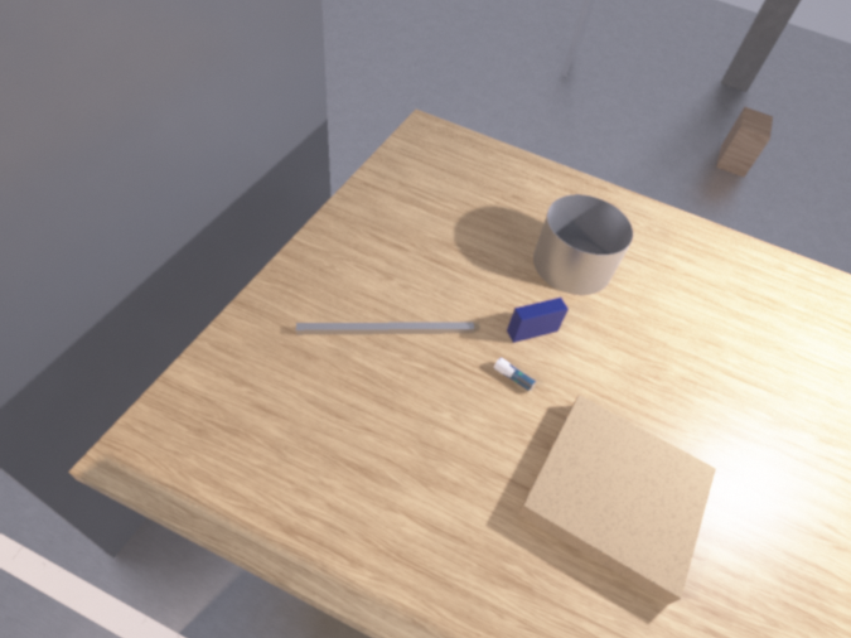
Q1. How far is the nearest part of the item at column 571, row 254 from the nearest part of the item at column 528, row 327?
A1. 77 mm

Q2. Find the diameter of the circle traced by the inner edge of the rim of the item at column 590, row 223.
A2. 158 mm

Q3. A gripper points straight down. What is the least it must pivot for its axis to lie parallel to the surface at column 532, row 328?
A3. 0°

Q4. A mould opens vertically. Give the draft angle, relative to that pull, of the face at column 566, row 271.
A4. 1°

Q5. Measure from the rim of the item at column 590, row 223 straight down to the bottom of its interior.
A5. 103 mm

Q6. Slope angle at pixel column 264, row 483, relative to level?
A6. 0°

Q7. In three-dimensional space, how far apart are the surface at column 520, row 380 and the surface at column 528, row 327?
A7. 96 mm

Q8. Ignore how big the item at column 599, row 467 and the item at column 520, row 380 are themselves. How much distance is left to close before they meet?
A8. 68 mm

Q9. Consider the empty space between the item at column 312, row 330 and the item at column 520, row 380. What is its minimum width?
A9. 71 mm

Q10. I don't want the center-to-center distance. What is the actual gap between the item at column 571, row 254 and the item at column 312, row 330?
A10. 190 mm

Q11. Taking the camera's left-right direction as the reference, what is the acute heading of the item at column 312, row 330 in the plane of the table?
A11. 5°

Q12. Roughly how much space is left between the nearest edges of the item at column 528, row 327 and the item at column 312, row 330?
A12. 60 mm

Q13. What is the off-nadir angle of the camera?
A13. 39°

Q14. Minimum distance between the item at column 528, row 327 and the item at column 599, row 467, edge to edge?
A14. 140 mm

